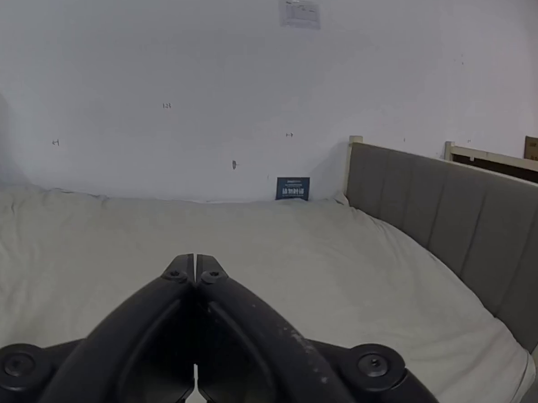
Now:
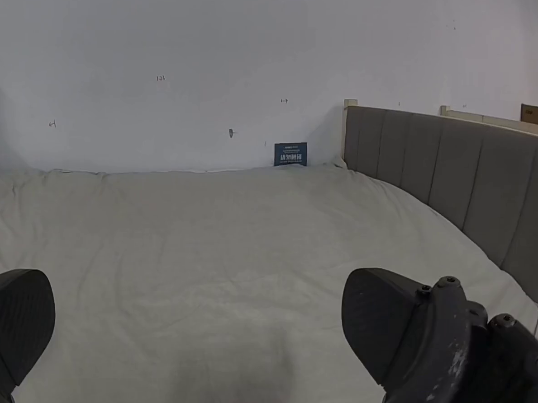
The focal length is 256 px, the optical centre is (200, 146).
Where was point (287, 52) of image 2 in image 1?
[294, 85]
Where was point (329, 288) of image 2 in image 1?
[321, 335]
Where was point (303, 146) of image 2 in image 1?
[306, 181]
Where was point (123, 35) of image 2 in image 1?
[132, 60]
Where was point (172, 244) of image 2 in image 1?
hidden
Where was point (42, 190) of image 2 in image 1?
[41, 210]
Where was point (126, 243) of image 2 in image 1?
[123, 277]
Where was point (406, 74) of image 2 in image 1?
[412, 110]
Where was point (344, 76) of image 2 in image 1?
[350, 111]
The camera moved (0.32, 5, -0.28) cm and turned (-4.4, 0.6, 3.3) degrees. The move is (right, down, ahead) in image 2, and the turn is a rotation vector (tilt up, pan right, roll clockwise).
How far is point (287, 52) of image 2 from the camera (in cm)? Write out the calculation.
Match in image 1: (294, 85)
Lens distortion: too large to triangulate
Depth by eye ≈ 118.3 cm
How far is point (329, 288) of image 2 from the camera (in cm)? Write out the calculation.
Match in image 1: (321, 335)
Lens distortion: too large to triangulate
Depth by eye ≈ 40.0 cm
